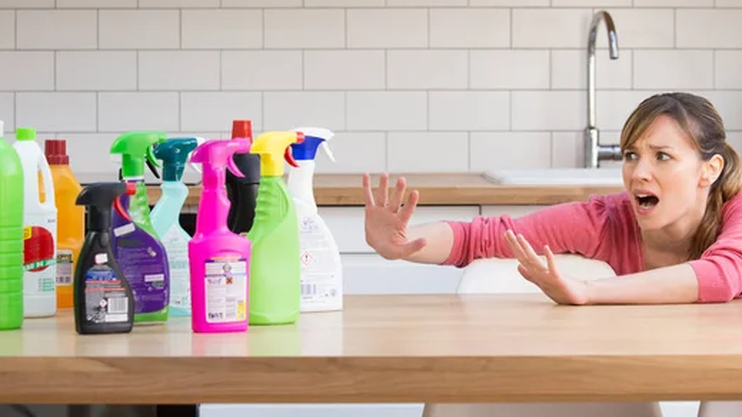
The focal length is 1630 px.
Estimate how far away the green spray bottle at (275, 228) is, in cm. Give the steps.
Opposite edges: (276, 131), (273, 325)
Actual size ≈ 27.8 cm
Apparent size = √((276 − 273)² + (325 − 131)²) = 194 px
Distance = focal length × actual size ÷ apparent size = 1630 × 27.8 ÷ 194 = 233.6 cm
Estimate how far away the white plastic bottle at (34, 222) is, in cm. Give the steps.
Opposite edges: (31, 128), (43, 316)
Actual size ≈ 27.9 cm
Apparent size = √((43 − 31)² + (316 − 128)²) = 188 px
Distance = focal length × actual size ÷ apparent size = 1630 × 27.9 ÷ 188 = 241.9 cm
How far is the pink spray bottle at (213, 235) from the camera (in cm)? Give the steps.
Opposite edges: (219, 139), (219, 332)
Actual size ≈ 26.8 cm
Apparent size = 332 − 139 = 193 px
Distance = focal length × actual size ÷ apparent size = 1630 × 26.8 ÷ 193 = 226.3 cm
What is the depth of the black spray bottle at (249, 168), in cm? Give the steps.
Opposite edges: (243, 119), (243, 234)
Actual size ≈ 17.0 cm
Apparent size = 234 − 119 = 115 px
Distance = focal length × actual size ÷ apparent size = 1630 × 17.0 ÷ 115 = 241.0 cm
